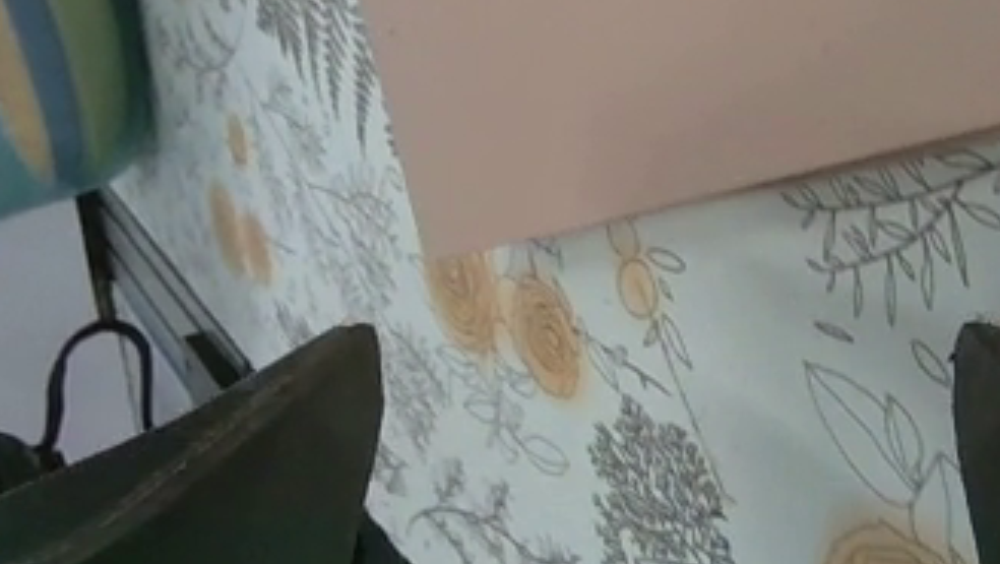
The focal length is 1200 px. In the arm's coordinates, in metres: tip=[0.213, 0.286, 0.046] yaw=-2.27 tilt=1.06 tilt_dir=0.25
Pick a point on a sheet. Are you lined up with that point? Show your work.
Sheet: at (669, 477)
Going straight down, the gripper lands at: (863, 294)
Gap right in the picture ≈ -0.049 m
Gap up in the picture ≈ -0.054 m
Picture right, in the arm's axes = (cos(yaw), sin(yaw)) = (cos(-2.27), sin(-2.27)) = (-0.644, -0.765)
Picture up, in the arm's axes = (-sin(yaw), cos(yaw)) = (0.765, -0.644)
Move = gap right × picture right + gap up × picture up = -0.049 × (-0.644, -0.765) + (-0.054) × (0.765, -0.644) = (-0.010, 0.072) m
Goal = tip + move = (0.213, 0.286) + (-0.010, 0.072) = (0.203, 0.358) m
Distance to move = √((-0.010)² + 0.072²) = 0.073 m
Lined up (within 0.02 m)? 0.073 ≥ 0.02, so no
